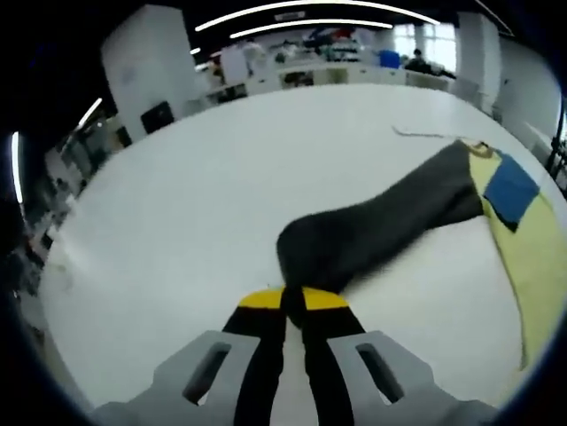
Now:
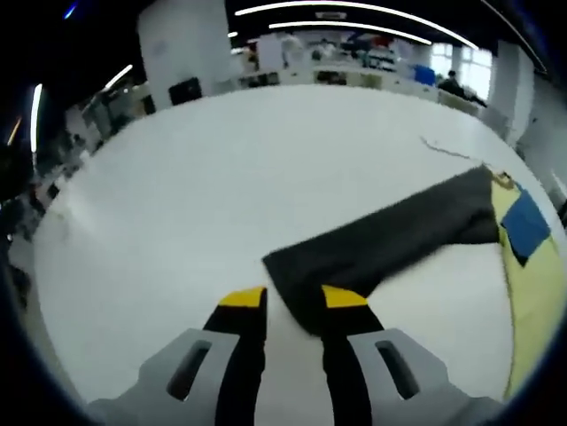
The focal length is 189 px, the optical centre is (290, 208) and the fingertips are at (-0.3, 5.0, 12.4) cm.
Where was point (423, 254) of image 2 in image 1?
[409, 242]
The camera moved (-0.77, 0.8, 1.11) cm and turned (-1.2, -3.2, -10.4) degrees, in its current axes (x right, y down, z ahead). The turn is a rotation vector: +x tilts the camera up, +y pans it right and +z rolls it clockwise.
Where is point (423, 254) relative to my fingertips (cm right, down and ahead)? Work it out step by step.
In image 1: (409, 242)
Lens distortion: too large to triangulate
Depth ≈ 13.8 cm
Right of the camera ≈ 12.3 cm
Down from the camera ≈ 4.2 cm
Offset = (right, down, depth) - fingertips = (12.3, 4.2, 13.8) - (-0.3, 5.0, 12.4) = (12.6, -0.8, 1.4) cm
Between the fingers? no
